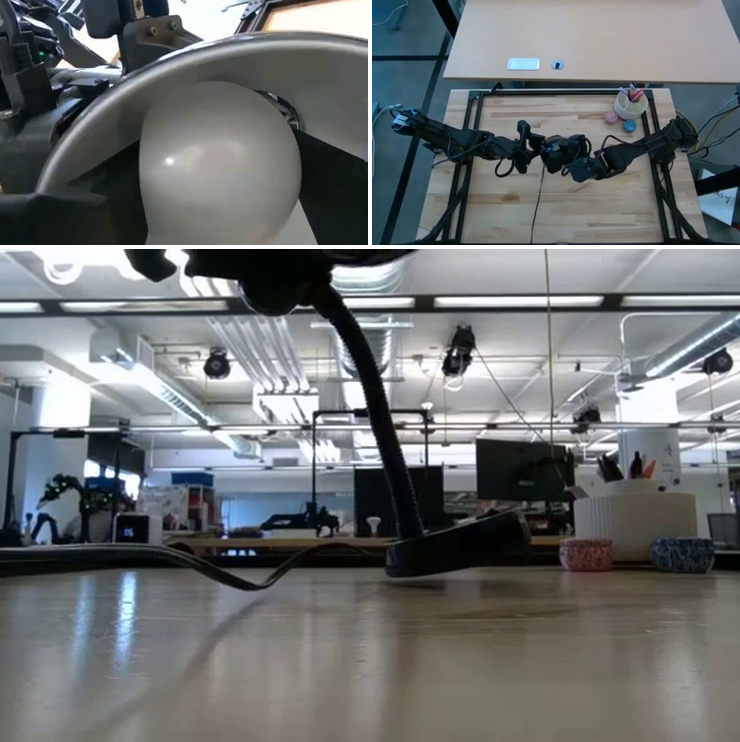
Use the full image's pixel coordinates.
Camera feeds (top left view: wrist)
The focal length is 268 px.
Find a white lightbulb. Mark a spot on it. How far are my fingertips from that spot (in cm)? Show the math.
Where the fingertips would meet: at (234, 143), depth ≈ 10.9 cm
White lightbulb: at (217, 154), depth ≈ 7.4 cm
Forward = object depth - fingertip depth = 7.4 - 10.9 = -3.5 cm
Right of the fingertips ≈ -0.8 cm
Down from the fingertips ≈ -0.3 cm
Straight-line distance = √(forward² + right² + down²) = √((-3.5)² + (-0.8)² + (-0.3)²) = 3.6 cm
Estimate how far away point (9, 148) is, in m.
0.138
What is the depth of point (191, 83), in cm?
8.6
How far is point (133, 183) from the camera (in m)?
0.072
